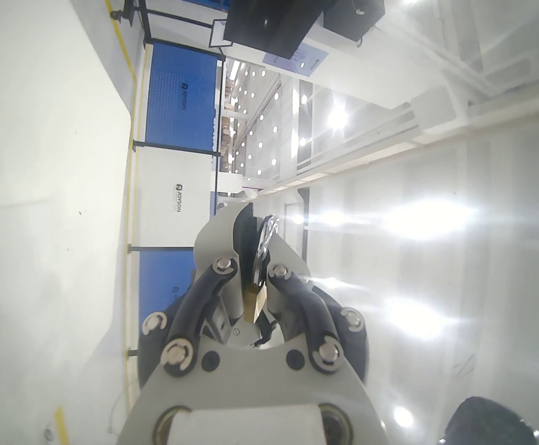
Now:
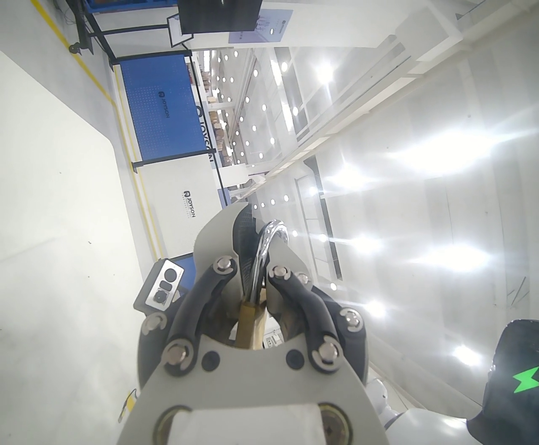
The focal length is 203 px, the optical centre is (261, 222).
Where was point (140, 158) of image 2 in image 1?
[142, 139]
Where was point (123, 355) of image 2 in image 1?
[76, 343]
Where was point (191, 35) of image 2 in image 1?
[230, 43]
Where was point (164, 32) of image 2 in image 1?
[206, 31]
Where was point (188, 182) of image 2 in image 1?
[183, 176]
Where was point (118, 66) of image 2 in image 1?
[151, 46]
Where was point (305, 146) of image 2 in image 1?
[303, 176]
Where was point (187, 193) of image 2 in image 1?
[179, 186]
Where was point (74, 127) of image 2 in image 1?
[103, 91]
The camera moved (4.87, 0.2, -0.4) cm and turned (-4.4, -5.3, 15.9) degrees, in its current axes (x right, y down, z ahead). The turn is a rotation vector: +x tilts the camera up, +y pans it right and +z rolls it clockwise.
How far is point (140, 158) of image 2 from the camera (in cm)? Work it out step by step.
Same point in image 1: (142, 139)
Lens distortion: small
Corrected for the turn = (142, 139) rotated by (4.4, 5.3, -15.9) degrees = (144, 158)
Disparity in x = 144 - 140 = 4 px, too small to triangulate
Estimated depth ~ 284.5 cm
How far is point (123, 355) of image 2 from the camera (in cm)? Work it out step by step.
Same point in image 1: (76, 343)
Lens distortion: too large to triangulate
Estimated depth ~ 40.5 cm
